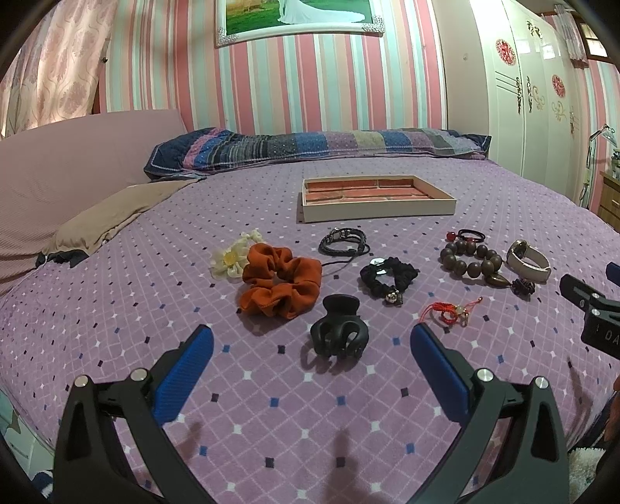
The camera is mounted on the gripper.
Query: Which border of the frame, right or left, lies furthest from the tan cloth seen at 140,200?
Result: right
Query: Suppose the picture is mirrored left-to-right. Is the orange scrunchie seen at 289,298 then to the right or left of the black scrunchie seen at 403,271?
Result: right
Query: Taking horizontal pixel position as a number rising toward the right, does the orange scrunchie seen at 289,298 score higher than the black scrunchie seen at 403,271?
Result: no
